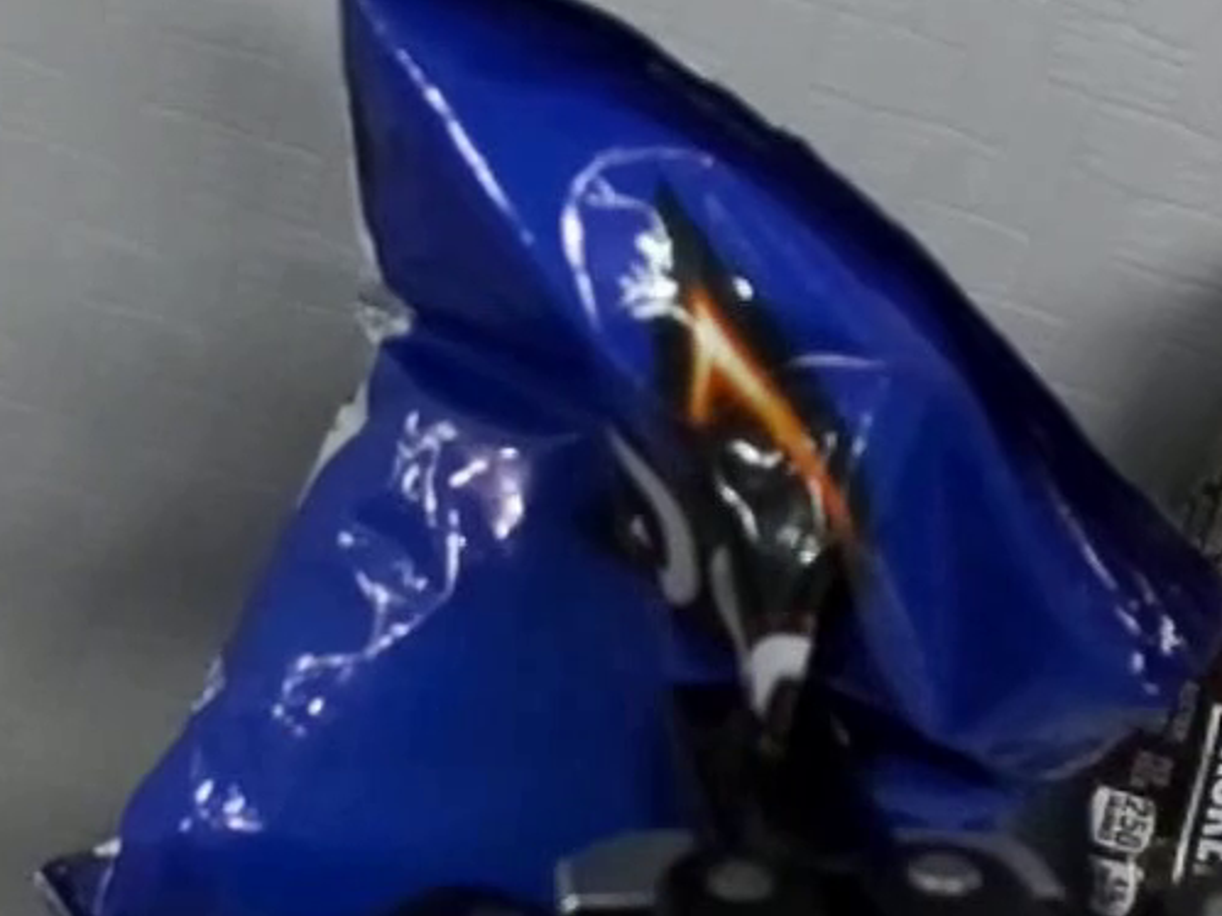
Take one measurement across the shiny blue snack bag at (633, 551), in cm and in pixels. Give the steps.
Physical size: about 7.5 cm
Edge pixels: (320, 463), (1171, 703)
Size in pixels = sqrt((1171 - 320)^2 + (703 - 463)^2) = 884 px
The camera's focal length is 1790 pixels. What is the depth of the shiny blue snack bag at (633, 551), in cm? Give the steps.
Distance = focal length * physical size / size in pixels = 1790 * 7.5 / 884 = 15.2 cm
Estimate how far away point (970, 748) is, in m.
0.15
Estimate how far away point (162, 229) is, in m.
0.22
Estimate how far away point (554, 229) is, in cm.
14.0
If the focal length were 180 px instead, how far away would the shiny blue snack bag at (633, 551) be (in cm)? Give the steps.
Distance = focal length * physical size / size in pixels = 180 * 7.5 / 884 = 1.5 cm
